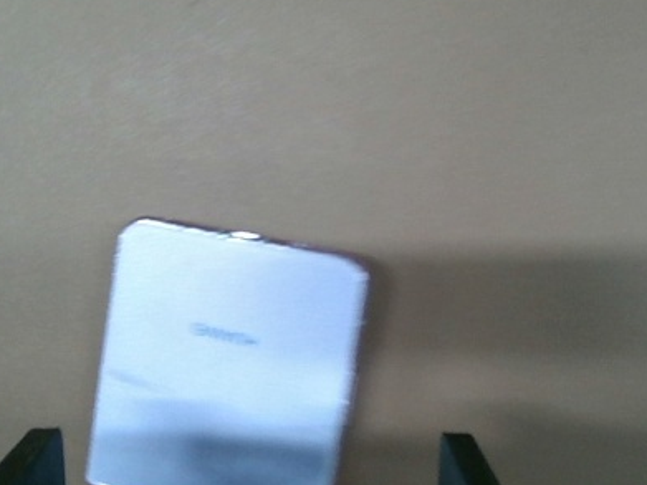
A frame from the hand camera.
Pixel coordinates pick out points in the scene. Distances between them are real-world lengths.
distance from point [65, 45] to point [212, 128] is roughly 5.7 centimeters
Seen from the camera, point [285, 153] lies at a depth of 20.0 centimeters.
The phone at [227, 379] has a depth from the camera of 19.0 centimeters.
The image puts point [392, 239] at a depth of 19.9 centimeters.
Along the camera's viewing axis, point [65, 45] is 20.3 centimeters out.
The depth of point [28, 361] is 21.3 centimeters.
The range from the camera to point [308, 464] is 19.0 centimeters.
